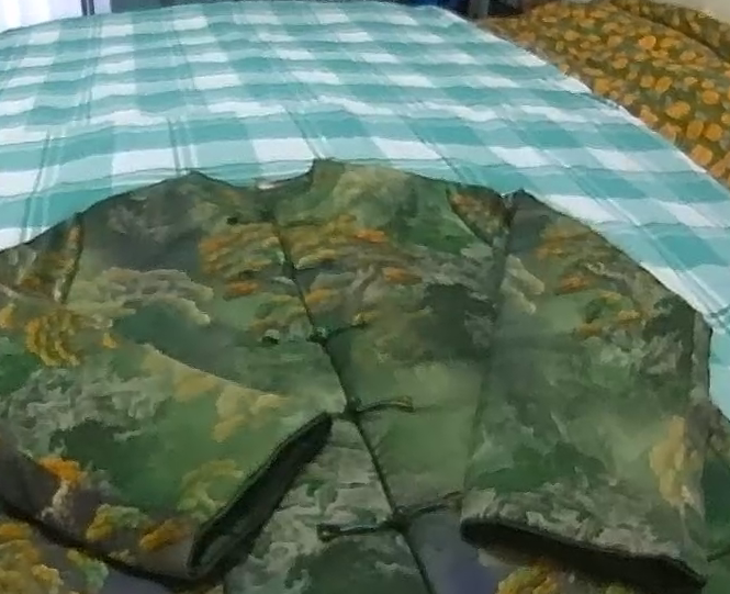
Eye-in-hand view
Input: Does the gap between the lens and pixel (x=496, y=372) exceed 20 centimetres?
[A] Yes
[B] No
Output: [A] Yes
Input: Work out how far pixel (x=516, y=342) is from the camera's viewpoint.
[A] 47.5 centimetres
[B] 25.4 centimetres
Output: [A] 47.5 centimetres
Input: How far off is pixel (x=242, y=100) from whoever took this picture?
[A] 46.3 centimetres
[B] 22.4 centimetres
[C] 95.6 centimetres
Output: [C] 95.6 centimetres
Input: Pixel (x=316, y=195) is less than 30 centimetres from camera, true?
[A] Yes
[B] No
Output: [B] No
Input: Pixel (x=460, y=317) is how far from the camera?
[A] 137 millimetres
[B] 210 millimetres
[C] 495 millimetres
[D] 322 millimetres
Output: [C] 495 millimetres
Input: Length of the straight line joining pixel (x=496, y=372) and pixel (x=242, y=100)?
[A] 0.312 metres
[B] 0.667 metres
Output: [B] 0.667 metres
